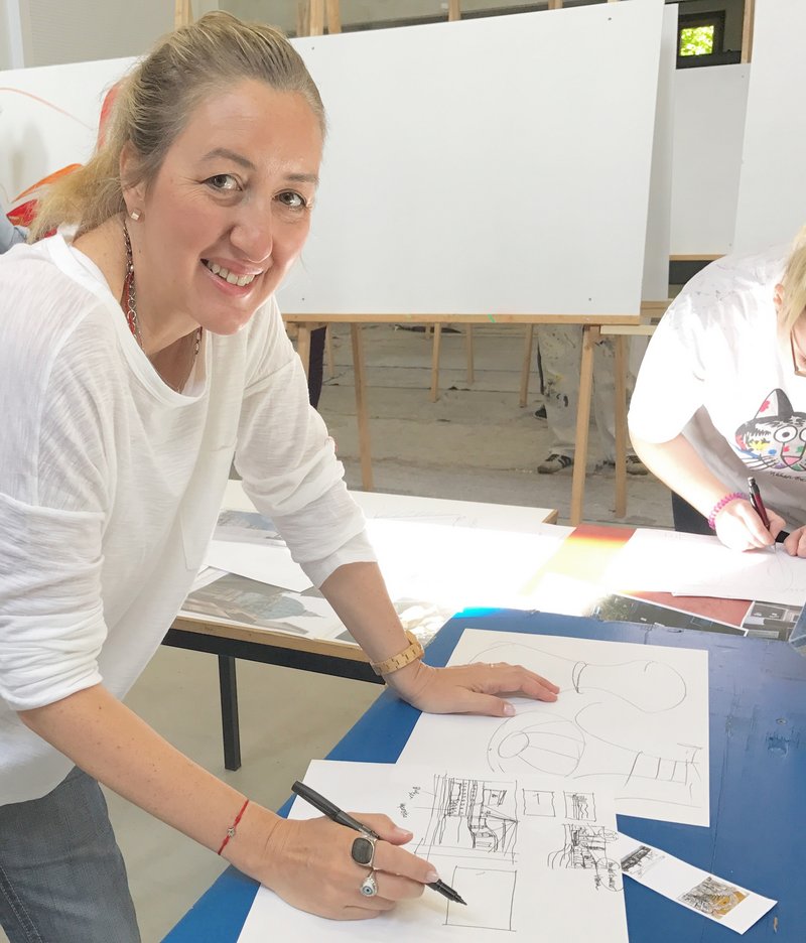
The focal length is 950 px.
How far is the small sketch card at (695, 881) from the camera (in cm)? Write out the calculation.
Edges: (616, 842), (770, 911)
True size ≈ 13.2 cm
Size in pixels = sqrt((770 - 616)^2 + (911 - 842)^2) = 169 px
Distance = focal length * true size / size in pixels = 950 * 13.2 / 169 = 74.2 cm
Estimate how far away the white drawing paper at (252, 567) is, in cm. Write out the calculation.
Edges: (207, 555), (313, 583)
True size ≈ 17.8 cm
Size in pixels = sqrt((313 - 207)^2 + (583 - 555)^2) = 110 px
Distance = focal length * true size / size in pixels = 950 * 17.8 / 110 = 153.7 cm
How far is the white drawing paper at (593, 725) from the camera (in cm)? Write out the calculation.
Edges: (399, 756), (708, 799)
True size ≈ 32.1 cm
Size in pixels = sqrt((708 - 399)^2 + (799 - 756)^2) = 312 px
Distance = focal length * true size / size in pixels = 950 * 32.1 / 312 = 97.7 cm
